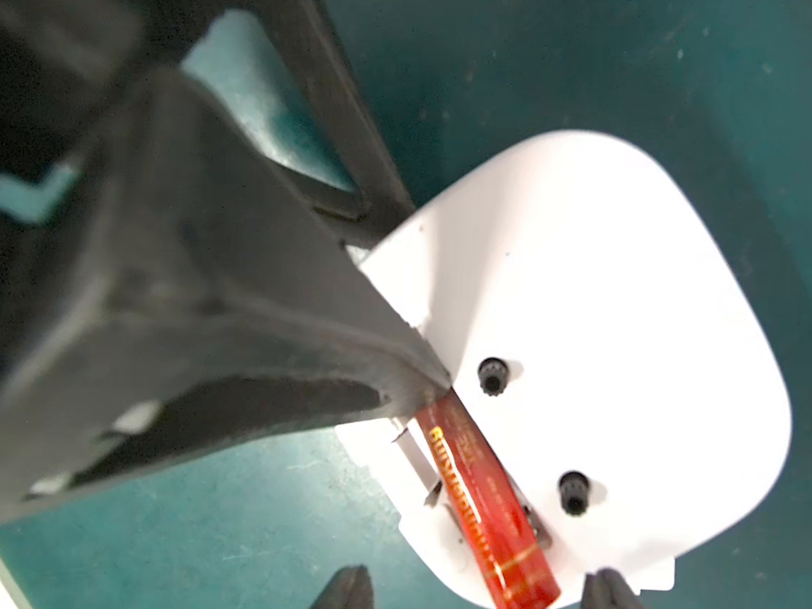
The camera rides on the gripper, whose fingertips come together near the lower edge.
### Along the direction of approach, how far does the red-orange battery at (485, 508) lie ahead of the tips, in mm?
19 mm.

